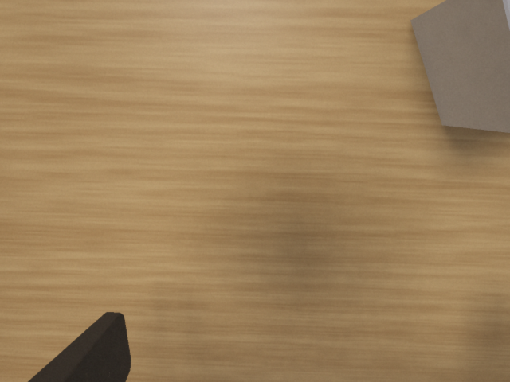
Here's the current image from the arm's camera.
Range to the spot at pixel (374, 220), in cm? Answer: 10.4
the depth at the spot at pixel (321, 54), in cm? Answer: 9.1
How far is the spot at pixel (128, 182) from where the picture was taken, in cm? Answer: 10.2
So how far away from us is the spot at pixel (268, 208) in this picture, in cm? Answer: 10.3
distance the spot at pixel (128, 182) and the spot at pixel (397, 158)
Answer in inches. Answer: 3.3
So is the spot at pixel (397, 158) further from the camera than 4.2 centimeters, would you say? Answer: yes
